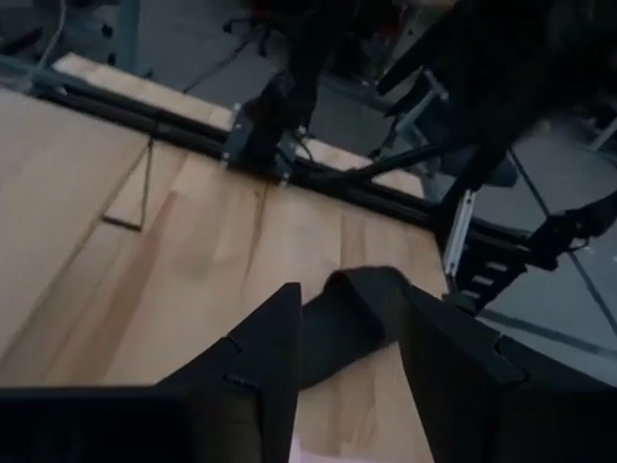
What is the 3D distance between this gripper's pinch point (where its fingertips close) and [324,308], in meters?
0.444

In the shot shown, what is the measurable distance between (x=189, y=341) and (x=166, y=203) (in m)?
0.234

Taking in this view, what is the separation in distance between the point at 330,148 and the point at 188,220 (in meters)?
0.405

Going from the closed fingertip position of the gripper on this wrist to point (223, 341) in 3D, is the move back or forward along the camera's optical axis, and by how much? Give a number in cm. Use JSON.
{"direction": "back", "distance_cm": 3.5}

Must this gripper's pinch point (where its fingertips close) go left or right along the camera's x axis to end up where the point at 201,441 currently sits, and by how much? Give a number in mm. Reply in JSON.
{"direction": "left", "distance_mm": 21}

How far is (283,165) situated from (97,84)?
38.4 cm

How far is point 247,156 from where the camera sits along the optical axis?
2.396ft

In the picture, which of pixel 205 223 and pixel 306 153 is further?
pixel 306 153

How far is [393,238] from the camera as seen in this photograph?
0.753 m

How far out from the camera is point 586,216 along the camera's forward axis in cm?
78.1

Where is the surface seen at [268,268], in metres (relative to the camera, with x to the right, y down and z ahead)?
(-0.058, 0.052, 0.596)

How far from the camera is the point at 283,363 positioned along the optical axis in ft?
0.252

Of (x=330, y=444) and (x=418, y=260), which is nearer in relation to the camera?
(x=330, y=444)

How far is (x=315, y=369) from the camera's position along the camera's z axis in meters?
0.480

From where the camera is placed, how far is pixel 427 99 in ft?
6.778

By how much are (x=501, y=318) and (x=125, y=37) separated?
2.427m

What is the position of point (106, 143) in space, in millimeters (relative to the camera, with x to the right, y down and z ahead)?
(-212, -92, 436)

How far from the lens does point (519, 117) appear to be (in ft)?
1.077

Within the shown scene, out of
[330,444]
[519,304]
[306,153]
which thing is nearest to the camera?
[330,444]

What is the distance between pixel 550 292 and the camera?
7.634ft

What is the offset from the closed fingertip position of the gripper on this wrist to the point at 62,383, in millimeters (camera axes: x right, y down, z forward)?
(-247, 126, 287)

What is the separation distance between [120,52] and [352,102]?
1.714 meters

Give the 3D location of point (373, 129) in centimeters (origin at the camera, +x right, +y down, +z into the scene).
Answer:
(47.6, -74.9, 305.5)

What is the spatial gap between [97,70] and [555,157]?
4.487 meters

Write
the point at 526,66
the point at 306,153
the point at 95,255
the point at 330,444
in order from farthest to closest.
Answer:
the point at 306,153, the point at 95,255, the point at 330,444, the point at 526,66

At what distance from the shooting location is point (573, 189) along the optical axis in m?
3.688
